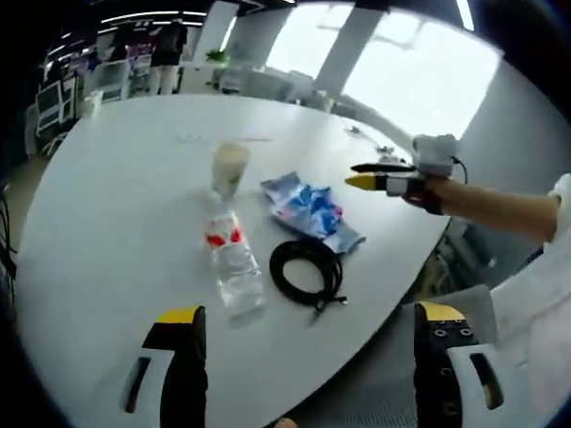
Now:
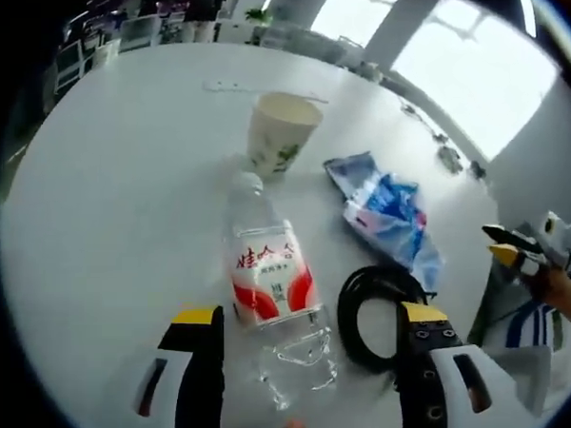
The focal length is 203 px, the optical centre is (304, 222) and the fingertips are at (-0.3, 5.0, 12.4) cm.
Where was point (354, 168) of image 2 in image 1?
[283, 184]
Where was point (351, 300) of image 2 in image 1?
[278, 258]
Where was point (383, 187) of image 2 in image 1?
[303, 193]
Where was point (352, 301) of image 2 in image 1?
[279, 259]
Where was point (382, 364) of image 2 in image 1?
[305, 296]
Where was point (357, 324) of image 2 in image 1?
[283, 272]
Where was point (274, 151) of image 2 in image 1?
[226, 180]
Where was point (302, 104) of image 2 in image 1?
[239, 149]
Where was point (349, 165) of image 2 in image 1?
[279, 183]
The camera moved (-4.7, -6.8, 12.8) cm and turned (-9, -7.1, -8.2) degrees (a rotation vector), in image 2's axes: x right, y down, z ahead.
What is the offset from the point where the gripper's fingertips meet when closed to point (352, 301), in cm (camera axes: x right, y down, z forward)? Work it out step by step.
In image 1: (279, 259)
Lens distortion: too large to triangulate
Estimated depth ~ 17.0 cm
Right of the camera ~ 4.4 cm
Down from the camera ~ 7.2 cm
Offset = (right, down, depth) - fingertips = (4.4, 7.2, 17.0) - (-0.3, 5.0, 12.4) = (4.7, 2.2, 4.6) cm
Is that point where the fingertips would close? no
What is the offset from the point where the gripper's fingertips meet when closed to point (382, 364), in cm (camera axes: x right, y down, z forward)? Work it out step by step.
In image 1: (305, 296)
Lens distortion: too large to triangulate
Estimated depth ~ 13.9 cm
Right of the camera ~ 7.0 cm
Down from the camera ~ 12.8 cm
Offset = (right, down, depth) - fingertips = (7.0, 12.8, 13.9) - (-0.3, 5.0, 12.4) = (7.3, 7.8, 1.5) cm
Is that point where the fingertips would close? no
